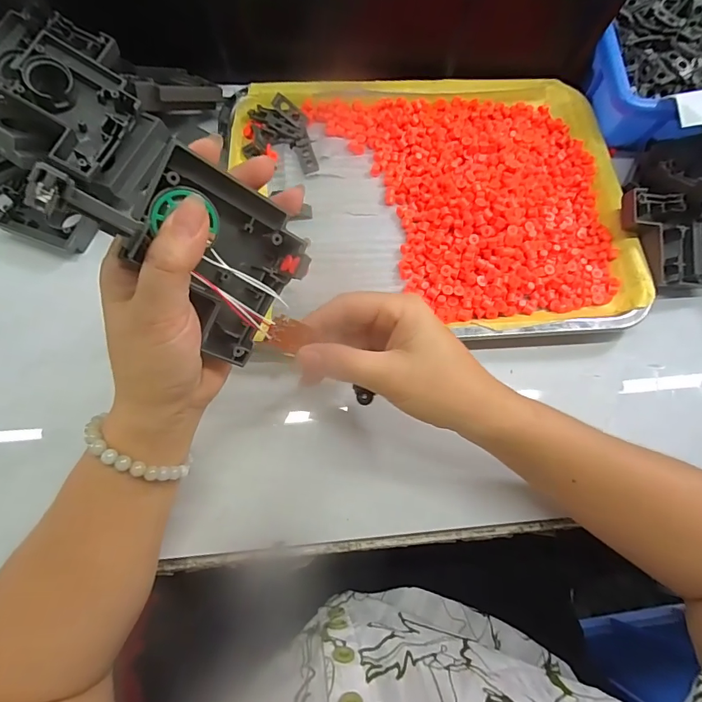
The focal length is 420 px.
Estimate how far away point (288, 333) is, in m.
0.234
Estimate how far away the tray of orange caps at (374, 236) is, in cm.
36.7
